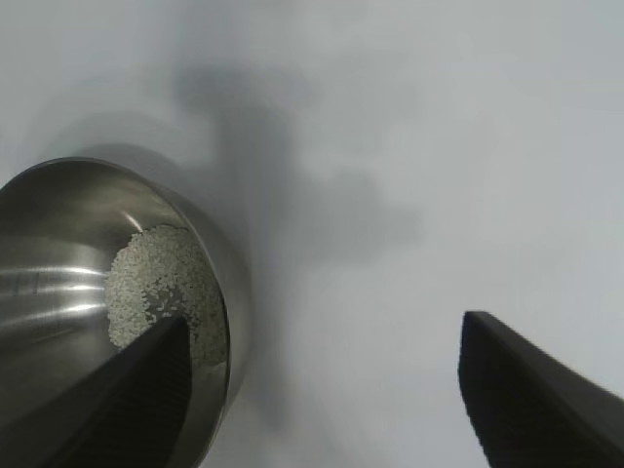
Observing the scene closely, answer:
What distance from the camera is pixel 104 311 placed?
353mm

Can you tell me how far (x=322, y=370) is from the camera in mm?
319

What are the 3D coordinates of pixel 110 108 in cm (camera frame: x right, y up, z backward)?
(-14.9, 8.3, -36.8)

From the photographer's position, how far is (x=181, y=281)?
0.341 metres

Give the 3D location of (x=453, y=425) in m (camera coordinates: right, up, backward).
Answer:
(0.081, -0.119, -0.296)

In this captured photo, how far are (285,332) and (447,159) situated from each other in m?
0.150

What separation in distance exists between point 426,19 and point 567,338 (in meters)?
0.203

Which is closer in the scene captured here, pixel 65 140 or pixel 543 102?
pixel 543 102

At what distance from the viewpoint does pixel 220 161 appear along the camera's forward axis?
1.120ft

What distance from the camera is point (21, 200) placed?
0.934 ft

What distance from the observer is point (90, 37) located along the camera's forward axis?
0.375 meters

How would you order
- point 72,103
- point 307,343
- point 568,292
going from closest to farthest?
point 568,292 < point 307,343 < point 72,103

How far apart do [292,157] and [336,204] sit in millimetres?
43

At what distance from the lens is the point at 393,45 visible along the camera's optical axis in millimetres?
311

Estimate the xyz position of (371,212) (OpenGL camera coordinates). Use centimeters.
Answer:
(3.5, 0.7, -31.2)

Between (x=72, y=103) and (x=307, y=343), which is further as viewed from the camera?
(x=72, y=103)

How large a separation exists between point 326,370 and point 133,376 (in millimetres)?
241

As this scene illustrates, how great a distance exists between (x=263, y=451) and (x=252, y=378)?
0.047m

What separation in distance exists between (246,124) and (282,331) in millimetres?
140

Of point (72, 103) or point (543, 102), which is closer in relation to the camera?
point (543, 102)

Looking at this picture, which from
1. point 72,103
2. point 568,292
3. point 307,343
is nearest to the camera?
point 568,292

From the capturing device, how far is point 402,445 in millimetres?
304

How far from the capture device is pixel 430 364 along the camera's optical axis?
300mm
